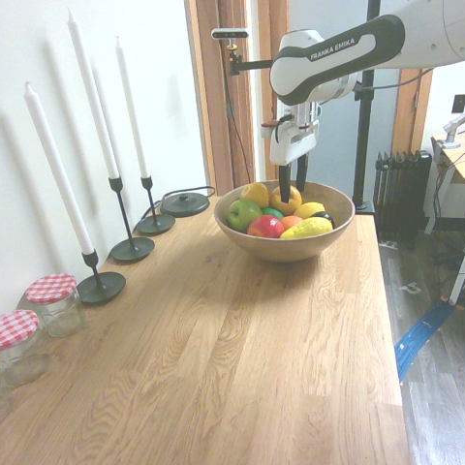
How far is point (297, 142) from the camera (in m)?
0.83
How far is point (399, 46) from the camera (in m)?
0.54
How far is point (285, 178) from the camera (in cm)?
85.1
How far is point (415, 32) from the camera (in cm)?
52.7
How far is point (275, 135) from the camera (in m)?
0.77
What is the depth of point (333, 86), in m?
0.70
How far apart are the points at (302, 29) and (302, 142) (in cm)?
22.6
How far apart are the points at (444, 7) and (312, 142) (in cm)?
43.1
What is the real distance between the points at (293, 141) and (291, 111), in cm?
6.1
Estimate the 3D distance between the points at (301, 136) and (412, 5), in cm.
35.5
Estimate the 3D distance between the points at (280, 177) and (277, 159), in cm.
7.0
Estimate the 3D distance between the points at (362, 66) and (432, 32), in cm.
9.8
